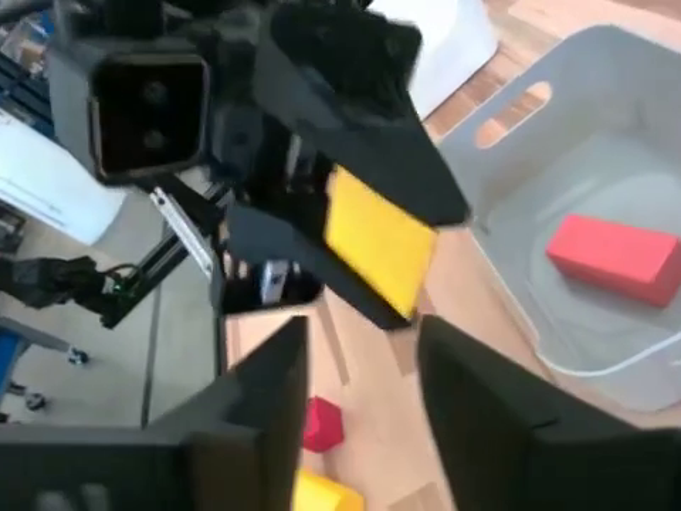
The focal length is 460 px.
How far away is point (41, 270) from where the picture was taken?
648 millimetres

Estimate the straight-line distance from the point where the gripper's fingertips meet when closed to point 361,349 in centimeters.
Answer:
27.8

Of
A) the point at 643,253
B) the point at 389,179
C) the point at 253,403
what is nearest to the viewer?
the point at 253,403

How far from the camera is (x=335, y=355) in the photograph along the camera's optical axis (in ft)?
1.302

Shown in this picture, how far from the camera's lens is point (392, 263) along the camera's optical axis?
13.1 centimetres

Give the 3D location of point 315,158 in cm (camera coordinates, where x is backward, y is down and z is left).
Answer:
(-17.7, -3.7, 1.0)

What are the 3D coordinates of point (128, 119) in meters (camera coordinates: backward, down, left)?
(-0.146, -0.044, 0.069)

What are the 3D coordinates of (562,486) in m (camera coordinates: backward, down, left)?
(-0.053, 0.026, -0.025)

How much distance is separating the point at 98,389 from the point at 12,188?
2.091 m

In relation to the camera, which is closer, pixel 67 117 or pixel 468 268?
pixel 67 117

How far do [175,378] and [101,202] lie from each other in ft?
8.112

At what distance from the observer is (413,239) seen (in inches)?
4.85

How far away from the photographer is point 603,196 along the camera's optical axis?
0.309 m

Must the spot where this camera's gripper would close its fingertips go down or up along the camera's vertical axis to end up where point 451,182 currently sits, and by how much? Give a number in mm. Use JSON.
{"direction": "up", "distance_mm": 37}

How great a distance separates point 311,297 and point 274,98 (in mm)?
119

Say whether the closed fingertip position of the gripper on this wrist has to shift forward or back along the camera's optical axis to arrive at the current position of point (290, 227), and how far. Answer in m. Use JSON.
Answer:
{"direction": "forward", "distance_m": 0.049}

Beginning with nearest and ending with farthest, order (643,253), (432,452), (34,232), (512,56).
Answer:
(643,253)
(432,452)
(512,56)
(34,232)

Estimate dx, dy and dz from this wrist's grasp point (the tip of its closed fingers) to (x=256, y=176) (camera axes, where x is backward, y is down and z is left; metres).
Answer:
(-0.067, -0.049, 0.039)

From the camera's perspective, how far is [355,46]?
0.140 metres

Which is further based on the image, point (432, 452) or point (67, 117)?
point (432, 452)

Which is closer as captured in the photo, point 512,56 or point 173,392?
point 512,56

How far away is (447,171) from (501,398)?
66 mm

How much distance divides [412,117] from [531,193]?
252 mm

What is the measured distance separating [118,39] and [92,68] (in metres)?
0.017

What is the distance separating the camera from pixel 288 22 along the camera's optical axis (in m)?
0.131

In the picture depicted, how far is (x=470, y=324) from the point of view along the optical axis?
32.7 centimetres

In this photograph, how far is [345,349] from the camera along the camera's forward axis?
39.2 centimetres
